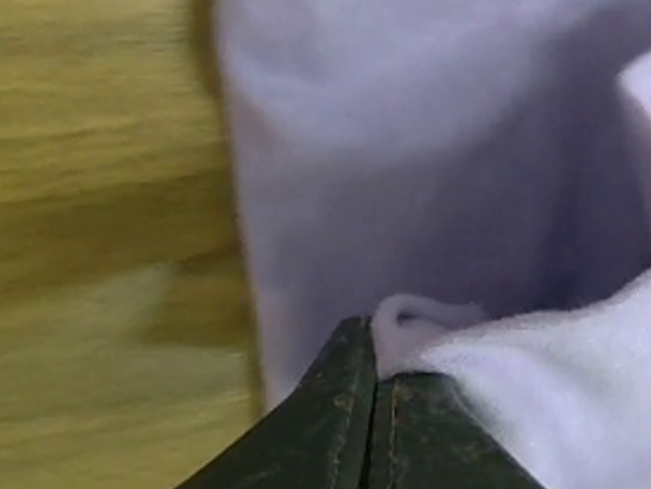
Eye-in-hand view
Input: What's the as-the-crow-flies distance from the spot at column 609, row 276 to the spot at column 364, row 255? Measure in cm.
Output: 5.6 cm
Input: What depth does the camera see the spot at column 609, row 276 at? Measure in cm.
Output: 19.1 cm
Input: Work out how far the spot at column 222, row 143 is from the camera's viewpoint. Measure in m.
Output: 0.155 m
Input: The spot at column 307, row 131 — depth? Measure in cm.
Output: 15.7 cm
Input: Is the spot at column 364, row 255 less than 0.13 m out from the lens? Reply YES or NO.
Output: NO
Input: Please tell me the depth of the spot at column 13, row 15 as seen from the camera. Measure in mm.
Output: 133 mm
